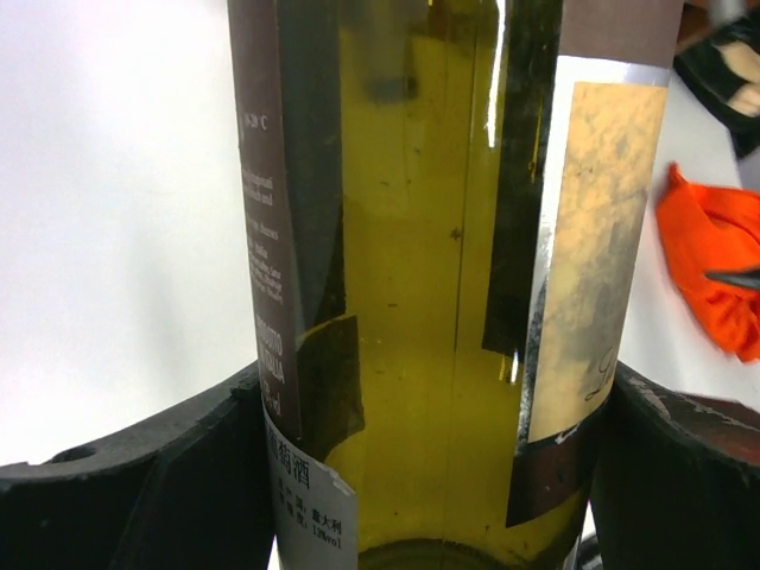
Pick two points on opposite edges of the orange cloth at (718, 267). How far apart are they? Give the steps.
Physical span ≈ 15.2 cm
Endpoints: (699, 323), (746, 190)
Span in the image = √((746 - 699)² + (323 - 190)²) = 141 px
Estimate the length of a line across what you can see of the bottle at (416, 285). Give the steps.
Physical span ≈ 6.3 cm
Endpoints: (253, 285), (628, 285)
Span in the image = 628 - 253 = 375 px
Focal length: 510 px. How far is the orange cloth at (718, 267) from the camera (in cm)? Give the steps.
Distance from the camera = focal length × physical span / span in the image = 510 × 15.2 / 141 = 55.0 cm
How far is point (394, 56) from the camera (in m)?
0.064
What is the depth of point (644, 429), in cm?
9.4
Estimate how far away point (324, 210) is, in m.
0.073
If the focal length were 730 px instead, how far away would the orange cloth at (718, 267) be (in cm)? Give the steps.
Distance from the camera = focal length × physical span / span in the image = 730 × 15.2 / 141 = 78.7 cm
